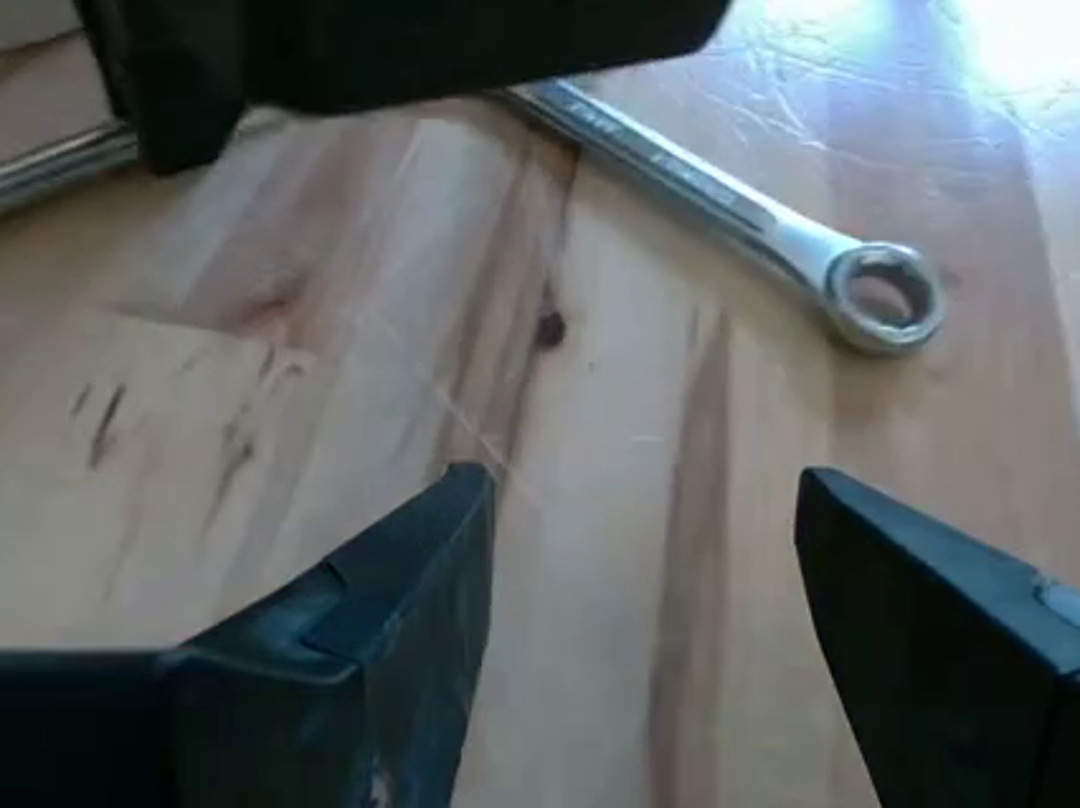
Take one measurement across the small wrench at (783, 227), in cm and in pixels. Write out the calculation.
Actual size ≈ 8.4 cm
Edge pixels: (602, 101), (934, 333)
Size in pixels = sqrt((934 - 602)^2 + (333 - 101)^2) = 405 px
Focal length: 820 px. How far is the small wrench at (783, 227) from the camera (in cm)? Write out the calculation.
Distance from the camera = focal length * actual size / size in pixels = 820 * 8.4 / 405 = 17.0 cm
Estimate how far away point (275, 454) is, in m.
0.13
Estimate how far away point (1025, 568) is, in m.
0.07
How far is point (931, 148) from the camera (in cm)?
18.0
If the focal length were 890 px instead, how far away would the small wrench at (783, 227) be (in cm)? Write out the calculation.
Distance from the camera = focal length * actual size / size in pixels = 890 * 8.4 / 405 = 18.5 cm
